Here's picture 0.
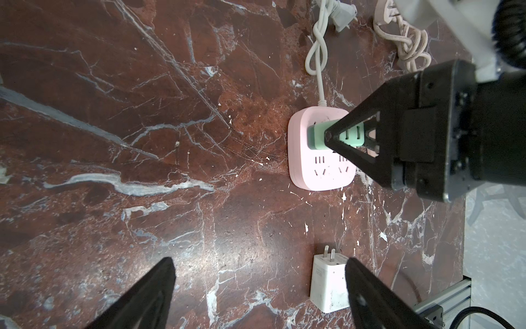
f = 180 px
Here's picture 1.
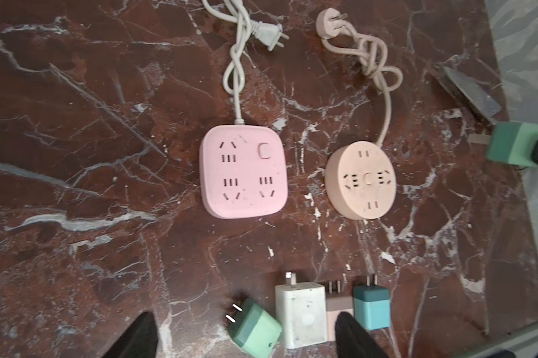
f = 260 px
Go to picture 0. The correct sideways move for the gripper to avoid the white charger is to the left.
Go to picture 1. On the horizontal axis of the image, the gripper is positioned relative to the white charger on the left.
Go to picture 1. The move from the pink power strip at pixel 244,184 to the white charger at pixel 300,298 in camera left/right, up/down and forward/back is 6.3 cm right, 12.0 cm down and 0.2 cm forward.
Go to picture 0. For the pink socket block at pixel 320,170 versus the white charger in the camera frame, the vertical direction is up.
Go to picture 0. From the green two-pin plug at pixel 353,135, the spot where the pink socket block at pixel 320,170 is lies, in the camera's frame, 2.2 cm left, 3.5 cm down and 3.7 cm forward.
